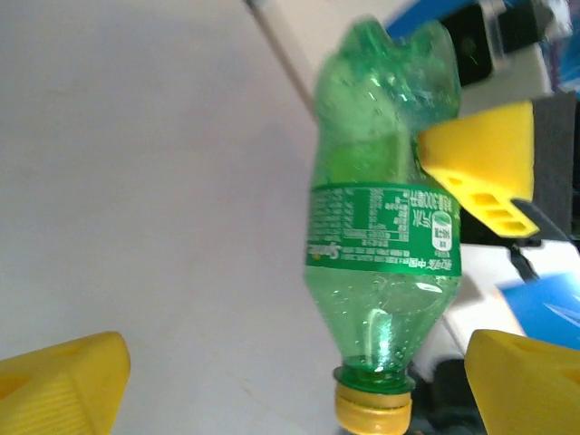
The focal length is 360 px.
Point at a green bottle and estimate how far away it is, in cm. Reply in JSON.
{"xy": [383, 257], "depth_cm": 12.1}
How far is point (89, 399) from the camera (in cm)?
7.8
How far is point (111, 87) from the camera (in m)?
0.393
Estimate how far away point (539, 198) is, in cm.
11.7
